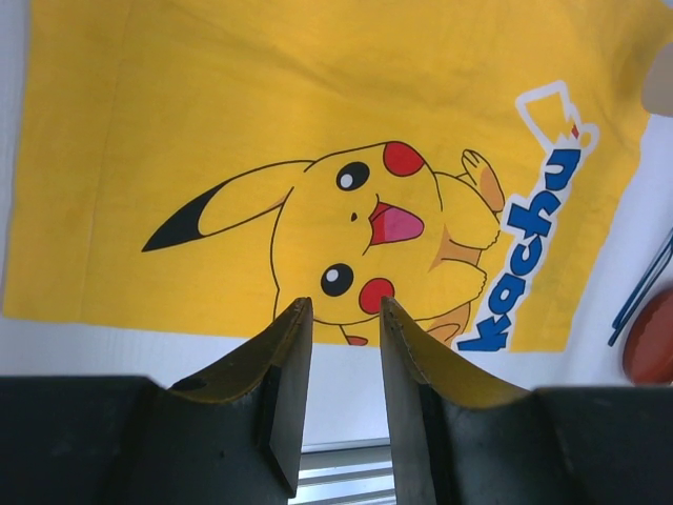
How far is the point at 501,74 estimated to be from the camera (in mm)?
352

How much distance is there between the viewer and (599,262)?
48.9 cm

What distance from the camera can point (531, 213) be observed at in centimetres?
41.4

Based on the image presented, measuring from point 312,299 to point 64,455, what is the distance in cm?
31.2

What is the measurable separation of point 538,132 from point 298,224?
250 millimetres

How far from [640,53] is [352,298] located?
0.386 meters

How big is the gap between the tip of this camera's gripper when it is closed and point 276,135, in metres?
0.180

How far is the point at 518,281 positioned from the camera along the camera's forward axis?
1.438 ft

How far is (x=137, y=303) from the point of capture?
0.936 ft

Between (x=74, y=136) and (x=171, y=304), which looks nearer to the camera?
(x=74, y=136)

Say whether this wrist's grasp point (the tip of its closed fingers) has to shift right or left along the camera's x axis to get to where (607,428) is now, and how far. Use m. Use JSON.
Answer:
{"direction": "right", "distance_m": 0.019}

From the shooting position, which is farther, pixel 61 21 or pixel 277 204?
pixel 277 204

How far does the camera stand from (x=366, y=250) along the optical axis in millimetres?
348

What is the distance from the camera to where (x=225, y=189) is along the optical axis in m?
0.286

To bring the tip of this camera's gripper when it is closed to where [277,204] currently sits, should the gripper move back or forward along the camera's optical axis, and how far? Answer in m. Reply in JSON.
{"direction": "forward", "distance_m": 0.155}

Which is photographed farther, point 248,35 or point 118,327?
point 118,327

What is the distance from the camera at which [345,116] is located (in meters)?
0.306

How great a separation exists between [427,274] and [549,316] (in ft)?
0.646

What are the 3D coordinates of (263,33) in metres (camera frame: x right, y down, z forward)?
(-0.051, -0.144, 0.267)

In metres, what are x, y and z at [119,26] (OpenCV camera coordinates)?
(-0.129, -0.131, 0.235)

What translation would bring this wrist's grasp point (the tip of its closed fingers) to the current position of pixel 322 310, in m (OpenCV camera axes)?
(-0.018, 0.030, 0.200)

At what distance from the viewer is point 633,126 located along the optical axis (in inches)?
17.37

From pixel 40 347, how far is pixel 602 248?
21.83 inches

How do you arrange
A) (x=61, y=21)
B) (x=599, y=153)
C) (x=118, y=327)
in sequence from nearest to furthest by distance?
(x=61, y=21) < (x=118, y=327) < (x=599, y=153)

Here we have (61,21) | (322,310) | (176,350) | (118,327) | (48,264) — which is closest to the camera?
(61,21)

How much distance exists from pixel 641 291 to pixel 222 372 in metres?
0.636

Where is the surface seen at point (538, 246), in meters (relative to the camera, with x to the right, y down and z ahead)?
(0.210, -0.007, 0.435)
